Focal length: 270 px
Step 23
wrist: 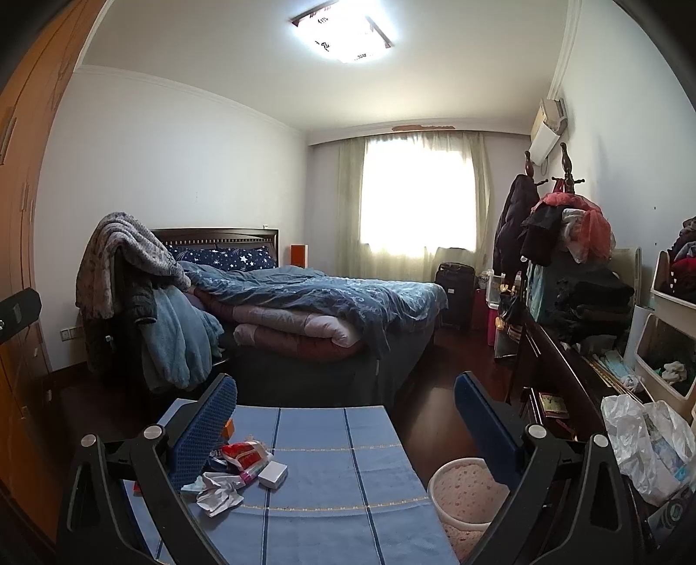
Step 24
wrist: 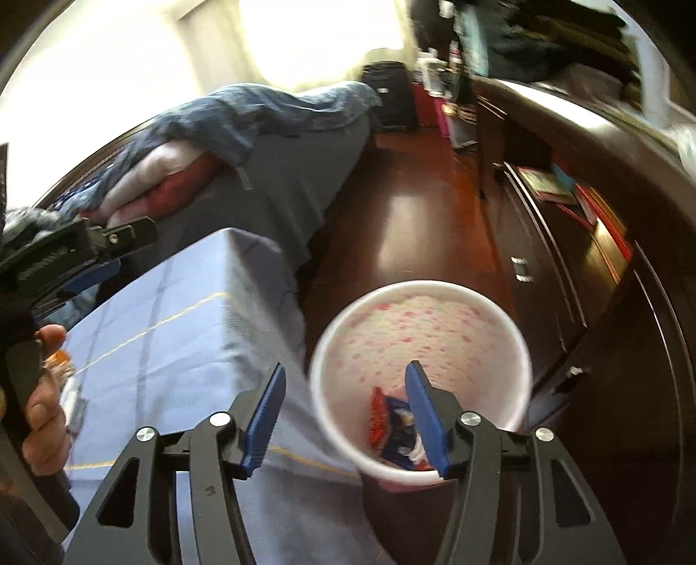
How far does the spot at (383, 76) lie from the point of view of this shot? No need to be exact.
roughly 71 inches
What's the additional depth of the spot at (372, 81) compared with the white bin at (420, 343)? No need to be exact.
roughly 58 inches
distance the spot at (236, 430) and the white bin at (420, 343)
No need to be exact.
roughly 14 inches
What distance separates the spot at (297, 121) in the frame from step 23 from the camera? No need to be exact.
roughly 122 inches
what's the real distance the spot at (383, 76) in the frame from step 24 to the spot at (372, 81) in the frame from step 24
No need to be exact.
roughly 5 inches
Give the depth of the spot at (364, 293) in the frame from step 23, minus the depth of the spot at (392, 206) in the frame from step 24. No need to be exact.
-13 inches
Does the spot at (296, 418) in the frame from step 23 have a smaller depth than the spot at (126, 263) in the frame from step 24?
yep
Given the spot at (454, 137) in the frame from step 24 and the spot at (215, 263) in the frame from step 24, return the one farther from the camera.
the spot at (454, 137) in the frame from step 24
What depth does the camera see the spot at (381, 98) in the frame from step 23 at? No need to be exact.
roughly 93 inches
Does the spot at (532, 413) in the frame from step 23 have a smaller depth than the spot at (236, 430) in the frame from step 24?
nope
